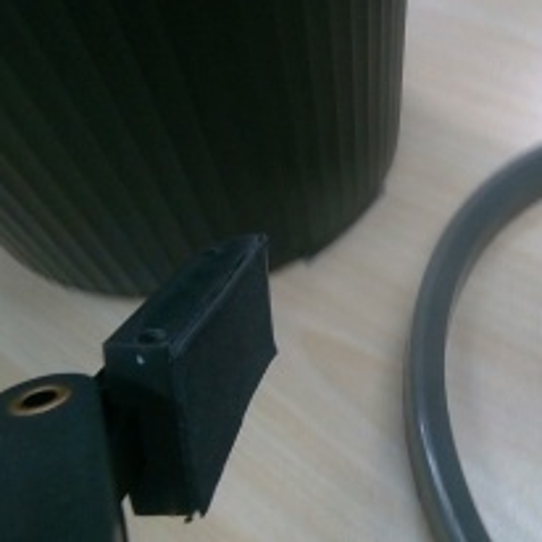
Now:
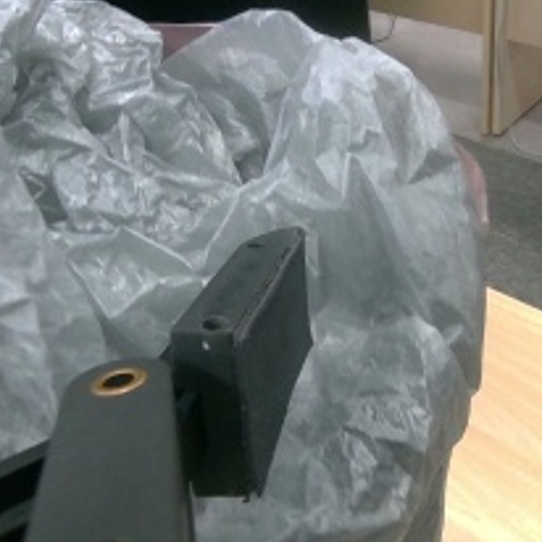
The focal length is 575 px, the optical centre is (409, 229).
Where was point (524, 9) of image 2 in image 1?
out of view
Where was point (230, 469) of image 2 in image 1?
on the gripper
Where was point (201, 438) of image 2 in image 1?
on the gripper
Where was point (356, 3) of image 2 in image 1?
out of view
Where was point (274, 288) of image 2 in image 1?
on the gripper
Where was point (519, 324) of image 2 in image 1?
out of view
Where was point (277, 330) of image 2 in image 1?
on the gripper
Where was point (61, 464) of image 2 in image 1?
on the gripper
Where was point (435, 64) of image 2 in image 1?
out of view
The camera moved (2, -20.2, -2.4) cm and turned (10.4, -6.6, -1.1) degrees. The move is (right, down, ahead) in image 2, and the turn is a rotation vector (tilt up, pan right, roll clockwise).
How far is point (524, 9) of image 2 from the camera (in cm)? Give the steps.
Same point in image 1: out of view, so can't triangulate
Estimated depth ~ 157.8 cm
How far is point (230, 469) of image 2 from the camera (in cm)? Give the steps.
Same point in image 1: it moves with the camera, so can't triangulate
Estimated depth ~ 7.3 cm
